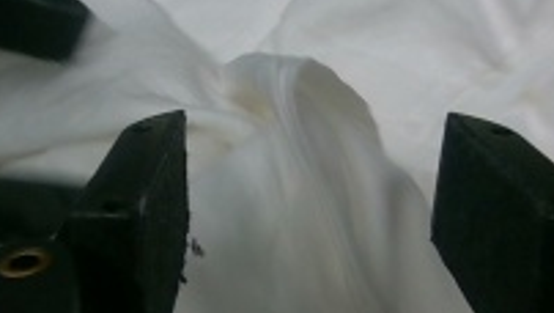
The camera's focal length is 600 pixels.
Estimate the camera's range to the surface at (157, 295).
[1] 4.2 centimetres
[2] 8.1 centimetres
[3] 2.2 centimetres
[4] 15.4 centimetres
2
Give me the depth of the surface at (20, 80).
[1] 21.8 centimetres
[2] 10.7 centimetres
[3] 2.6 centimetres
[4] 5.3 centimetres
1
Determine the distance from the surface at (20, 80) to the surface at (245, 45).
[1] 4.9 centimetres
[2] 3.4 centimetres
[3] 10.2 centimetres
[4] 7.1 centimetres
3
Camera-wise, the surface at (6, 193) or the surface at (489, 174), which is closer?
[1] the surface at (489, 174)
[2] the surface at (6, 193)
1
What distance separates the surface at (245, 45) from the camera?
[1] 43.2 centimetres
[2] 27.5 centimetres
2
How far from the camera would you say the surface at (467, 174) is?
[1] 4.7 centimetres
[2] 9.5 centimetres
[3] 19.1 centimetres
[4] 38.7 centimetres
2
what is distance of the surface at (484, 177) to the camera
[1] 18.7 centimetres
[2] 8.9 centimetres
2
